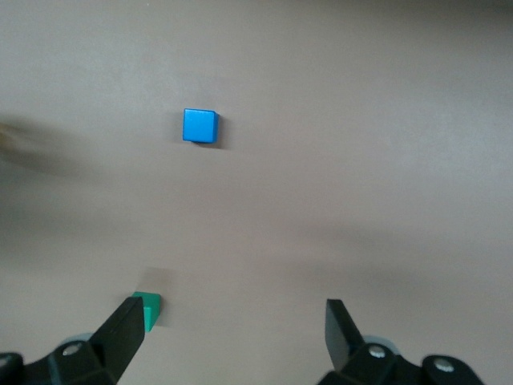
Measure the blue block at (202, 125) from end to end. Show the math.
Actual size ≈ 5.4 cm
Opposite edges: (182, 124), (217, 127)
Apparent size = √((217 − 182)² + (127 − 124)²) = 35 px
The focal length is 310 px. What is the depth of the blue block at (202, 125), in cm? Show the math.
Distance = focal length × actual size / apparent size = 310 × 5.4 / 35 = 47.8 cm
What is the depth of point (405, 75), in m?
0.522
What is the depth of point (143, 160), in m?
0.546
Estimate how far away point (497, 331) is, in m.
0.599
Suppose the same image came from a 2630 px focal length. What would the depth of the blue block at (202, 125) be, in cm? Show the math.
Distance = focal length × actual size / apparent size = 2630 × 5.4 / 35 = 405.8 cm
